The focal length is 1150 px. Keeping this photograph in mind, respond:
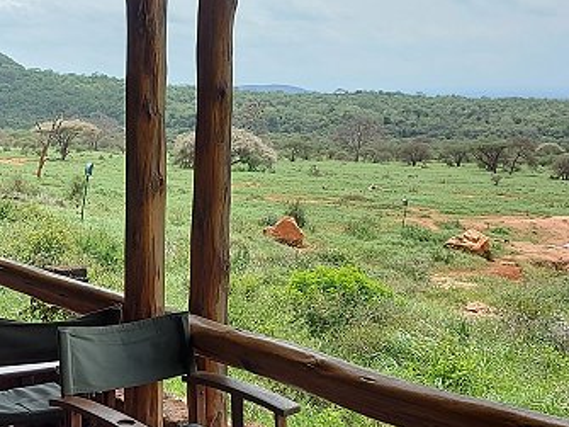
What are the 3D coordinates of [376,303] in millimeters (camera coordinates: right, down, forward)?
(914, 902, 11569)

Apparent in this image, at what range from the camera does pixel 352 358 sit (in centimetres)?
956

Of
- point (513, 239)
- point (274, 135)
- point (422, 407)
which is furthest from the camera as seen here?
point (274, 135)

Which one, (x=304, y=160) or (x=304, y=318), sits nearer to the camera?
(x=304, y=318)

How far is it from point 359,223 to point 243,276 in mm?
6455

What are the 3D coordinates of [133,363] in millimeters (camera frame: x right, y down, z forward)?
(-542, 535, 4090)

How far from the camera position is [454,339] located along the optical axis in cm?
1097

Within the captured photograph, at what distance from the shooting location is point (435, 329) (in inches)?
463

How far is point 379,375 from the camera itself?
12.6 feet

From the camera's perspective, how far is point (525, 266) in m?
17.4

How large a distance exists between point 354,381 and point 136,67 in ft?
5.60

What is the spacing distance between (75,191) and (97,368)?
18586mm

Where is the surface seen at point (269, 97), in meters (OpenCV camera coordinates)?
(-0.38, -2.83, 28.21)

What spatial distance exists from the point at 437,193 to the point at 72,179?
24.7 feet

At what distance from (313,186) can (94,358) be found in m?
19.1

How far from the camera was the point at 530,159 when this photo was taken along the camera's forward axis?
23831 millimetres

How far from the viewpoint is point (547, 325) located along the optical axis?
12.7 meters

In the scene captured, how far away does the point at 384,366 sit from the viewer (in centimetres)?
877

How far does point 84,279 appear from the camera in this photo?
640 cm

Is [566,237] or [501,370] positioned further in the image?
[566,237]

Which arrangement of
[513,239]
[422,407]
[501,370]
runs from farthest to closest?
[513,239], [501,370], [422,407]

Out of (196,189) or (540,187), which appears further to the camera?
(540,187)

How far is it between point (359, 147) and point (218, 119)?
2205cm
